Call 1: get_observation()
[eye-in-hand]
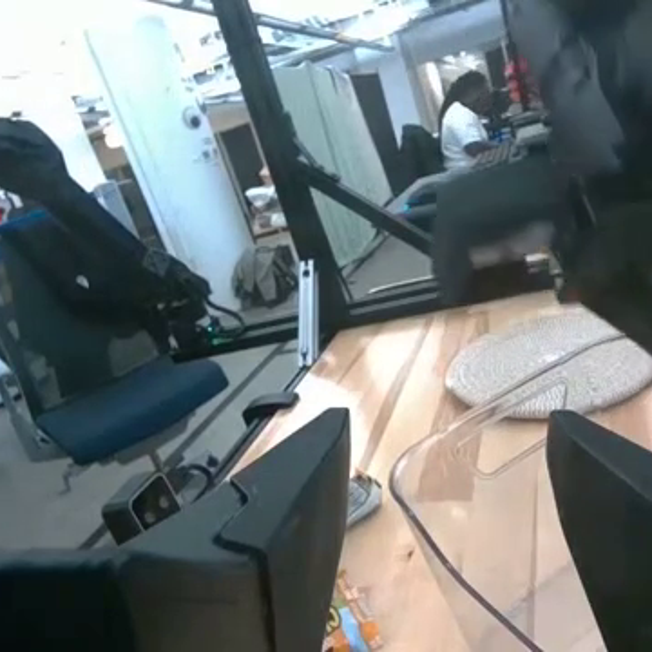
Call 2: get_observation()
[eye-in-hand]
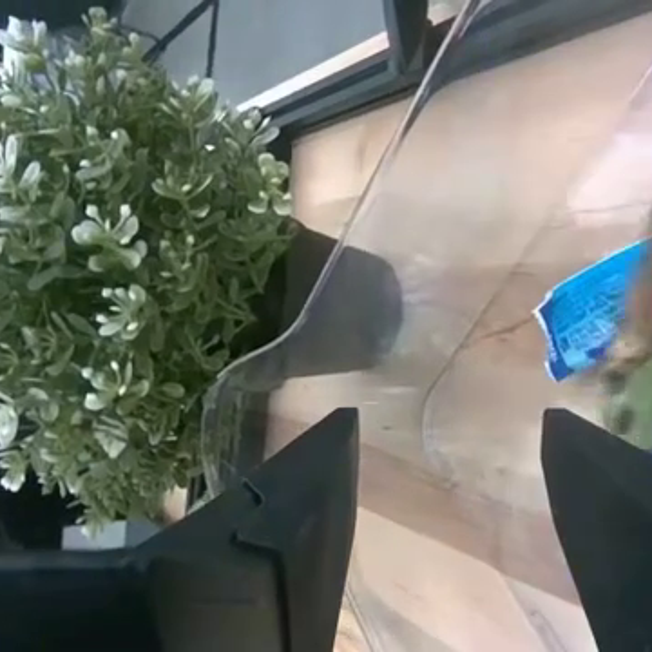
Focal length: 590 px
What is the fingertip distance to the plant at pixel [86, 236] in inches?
5.0 in
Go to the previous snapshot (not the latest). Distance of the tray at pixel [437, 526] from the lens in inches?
15.2 in
